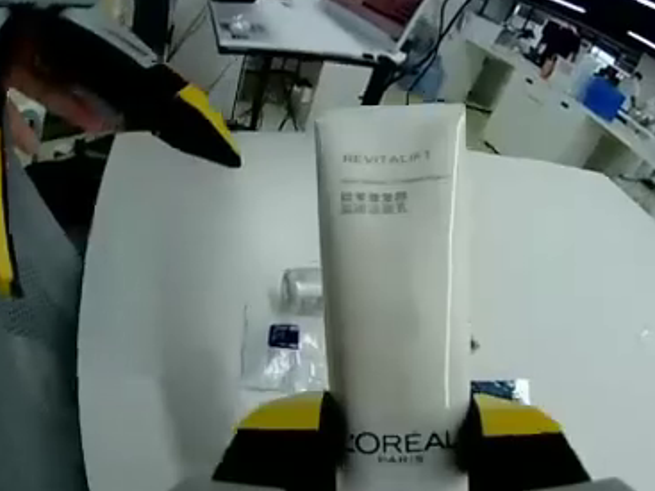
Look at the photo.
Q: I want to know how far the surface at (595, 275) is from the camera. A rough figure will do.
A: From the lens, the surface at (595, 275) is about 43 cm away.
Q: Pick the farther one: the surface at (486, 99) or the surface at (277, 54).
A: Between the surface at (486, 99) and the surface at (277, 54), the greater distance from the camera belongs to the surface at (486, 99).
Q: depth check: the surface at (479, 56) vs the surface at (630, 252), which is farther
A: Of the two, the surface at (479, 56) and the surface at (630, 252), the farther is the surface at (479, 56).
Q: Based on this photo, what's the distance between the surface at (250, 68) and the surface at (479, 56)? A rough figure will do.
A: Straight-line distance, the surface at (250, 68) to the surface at (479, 56): 259 cm.
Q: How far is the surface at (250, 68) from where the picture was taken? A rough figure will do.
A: The distance from the camera to the surface at (250, 68) is 172 cm.
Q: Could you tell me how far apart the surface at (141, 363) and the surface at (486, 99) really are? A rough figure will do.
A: Taking depth into account, the surface at (141, 363) and the surface at (486, 99) are 397 cm apart.
